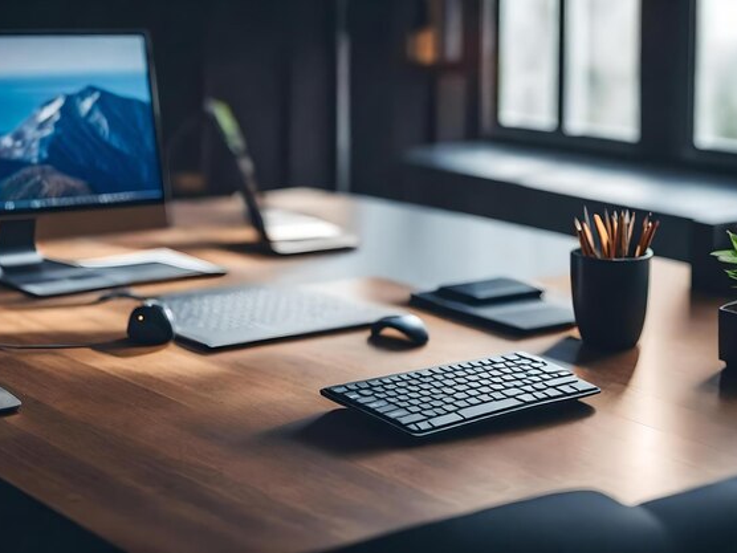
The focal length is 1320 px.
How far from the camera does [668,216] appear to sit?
139 inches

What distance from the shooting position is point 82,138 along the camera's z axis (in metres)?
2.53

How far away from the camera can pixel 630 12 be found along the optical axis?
4468 mm

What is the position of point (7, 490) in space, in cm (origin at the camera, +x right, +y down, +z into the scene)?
(-40, 24, 145)

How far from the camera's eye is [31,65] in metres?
2.50

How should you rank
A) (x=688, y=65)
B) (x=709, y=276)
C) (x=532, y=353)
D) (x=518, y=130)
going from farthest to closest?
(x=518, y=130), (x=688, y=65), (x=709, y=276), (x=532, y=353)

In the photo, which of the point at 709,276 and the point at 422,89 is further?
the point at 422,89

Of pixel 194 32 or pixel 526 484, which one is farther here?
pixel 194 32

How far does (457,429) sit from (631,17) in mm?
3167

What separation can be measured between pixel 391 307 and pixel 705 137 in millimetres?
2313

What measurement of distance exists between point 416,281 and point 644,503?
117 centimetres

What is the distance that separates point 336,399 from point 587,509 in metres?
0.46

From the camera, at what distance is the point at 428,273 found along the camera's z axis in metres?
2.56

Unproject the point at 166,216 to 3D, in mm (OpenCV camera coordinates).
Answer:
(-404, -119, 2628)

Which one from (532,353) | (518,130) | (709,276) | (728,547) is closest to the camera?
(728,547)

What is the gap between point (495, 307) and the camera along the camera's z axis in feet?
7.25

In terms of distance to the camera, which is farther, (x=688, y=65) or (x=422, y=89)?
(x=422, y=89)

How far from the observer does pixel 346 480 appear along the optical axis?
1.45 metres

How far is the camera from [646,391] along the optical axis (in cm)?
177

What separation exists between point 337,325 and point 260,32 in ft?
9.79

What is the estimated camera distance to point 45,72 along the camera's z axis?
251 centimetres

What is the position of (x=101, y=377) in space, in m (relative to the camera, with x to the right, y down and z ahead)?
(-0.38, 0.14, 1.87)

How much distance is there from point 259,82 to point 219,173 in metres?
0.37
